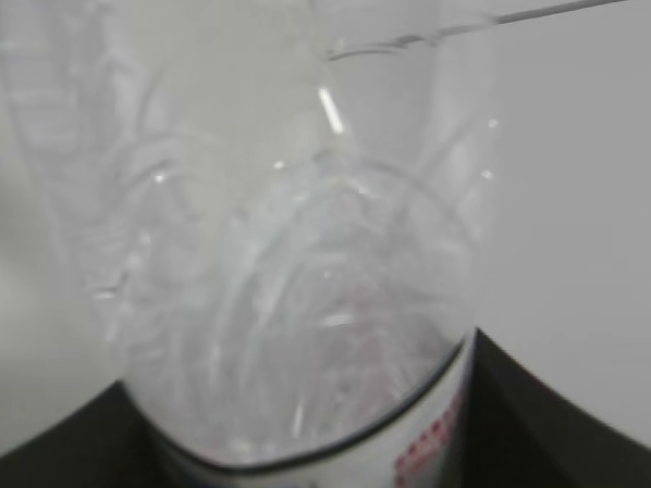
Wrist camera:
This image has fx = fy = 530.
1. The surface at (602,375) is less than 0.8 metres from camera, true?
Yes.
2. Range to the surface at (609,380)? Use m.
0.332 metres.
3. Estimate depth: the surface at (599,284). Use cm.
33.7 centimetres.
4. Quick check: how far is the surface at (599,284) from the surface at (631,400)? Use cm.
7.1 centimetres.
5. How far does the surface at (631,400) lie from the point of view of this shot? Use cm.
32.6 centimetres.
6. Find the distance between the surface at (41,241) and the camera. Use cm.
22.1 centimetres.
